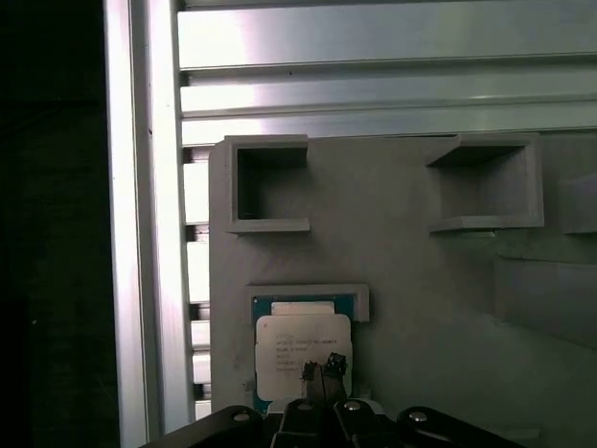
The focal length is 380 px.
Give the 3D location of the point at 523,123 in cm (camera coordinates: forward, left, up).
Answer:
(19.9, -11.8, 5.3)

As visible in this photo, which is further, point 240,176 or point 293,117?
point 293,117

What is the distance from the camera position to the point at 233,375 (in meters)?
0.18

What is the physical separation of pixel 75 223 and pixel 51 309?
0.786 feet

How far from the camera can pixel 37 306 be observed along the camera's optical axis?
1.00m

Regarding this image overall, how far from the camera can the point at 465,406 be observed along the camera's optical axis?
0.606 ft

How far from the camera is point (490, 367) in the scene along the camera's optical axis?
18.6cm

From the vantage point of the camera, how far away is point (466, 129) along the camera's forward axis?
198mm

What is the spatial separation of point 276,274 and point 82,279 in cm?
100.8

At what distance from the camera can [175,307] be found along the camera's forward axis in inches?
7.52

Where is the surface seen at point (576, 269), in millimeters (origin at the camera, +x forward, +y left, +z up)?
(137, -102, -16)

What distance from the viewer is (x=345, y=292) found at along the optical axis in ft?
0.57

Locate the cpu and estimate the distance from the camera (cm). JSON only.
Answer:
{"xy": [297, 340], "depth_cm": 16.9}

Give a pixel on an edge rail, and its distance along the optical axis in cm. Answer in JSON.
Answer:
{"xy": [136, 235], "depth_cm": 19.1}

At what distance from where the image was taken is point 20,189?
1.02 meters

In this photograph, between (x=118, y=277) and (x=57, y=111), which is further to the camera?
(x=57, y=111)

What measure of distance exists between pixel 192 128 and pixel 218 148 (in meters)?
0.02

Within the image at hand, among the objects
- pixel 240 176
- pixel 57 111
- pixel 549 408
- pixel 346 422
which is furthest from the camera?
pixel 57 111

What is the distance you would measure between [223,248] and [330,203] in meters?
0.06

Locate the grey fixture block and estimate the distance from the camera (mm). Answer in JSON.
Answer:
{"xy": [424, 313], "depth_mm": 187}
